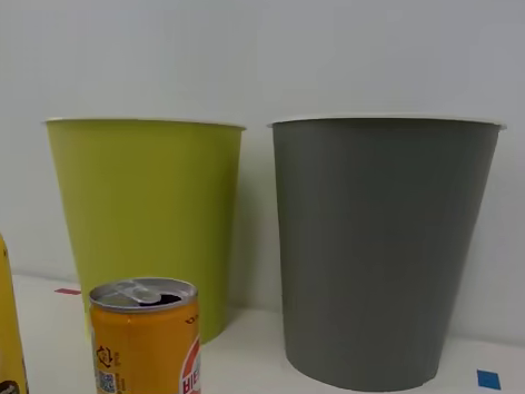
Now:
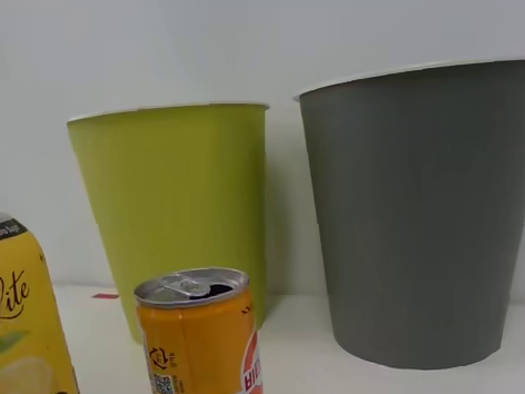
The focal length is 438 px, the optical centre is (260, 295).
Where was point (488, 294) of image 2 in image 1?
[427, 326]
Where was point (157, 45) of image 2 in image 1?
[146, 55]
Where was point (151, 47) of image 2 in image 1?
[140, 57]
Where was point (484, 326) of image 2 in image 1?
[421, 356]
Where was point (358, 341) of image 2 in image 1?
[306, 359]
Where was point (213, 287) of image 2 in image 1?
[163, 296]
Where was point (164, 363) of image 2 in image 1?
[109, 361]
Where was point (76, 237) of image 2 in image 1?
[45, 230]
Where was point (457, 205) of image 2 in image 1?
[404, 242]
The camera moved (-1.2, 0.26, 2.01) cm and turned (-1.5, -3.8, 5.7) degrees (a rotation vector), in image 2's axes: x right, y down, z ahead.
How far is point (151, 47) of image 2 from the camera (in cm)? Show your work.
In image 1: (140, 57)
Lens distortion: small
Without the rotation = (140, 57) rotated by (1.5, 3.8, -5.7) degrees = (146, 58)
Disparity in y = 58 - 47 = 11 px
Pixels from centre = 58 - 295 = -237 px
Depth = (focal length * move down - pixels from centre * move ahead) / disparity = (438 * 0.26 - (-237) * 2.01) / 11 = (113.88 - (-476.37)) / 11 = 590.25 / 11 = 53.7 cm
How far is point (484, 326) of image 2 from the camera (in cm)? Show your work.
In image 1: (421, 356)
Lens distortion: small
Without the rotation = (421, 356) rotated by (1.5, 3.8, -5.7) degrees = (459, 328)
Disparity in x = 459 - 484 = -25 px
Pixels from centre = 459 - 260 = 199 px
Depth = (focal length * move right - pixels from centre * move ahead) / disparity = (438 * (-1.2) - 199 * 2.01) / (-25) = (-525.6 - 399.99) / (-25) = -925.59 / (-25) = 37.0 cm
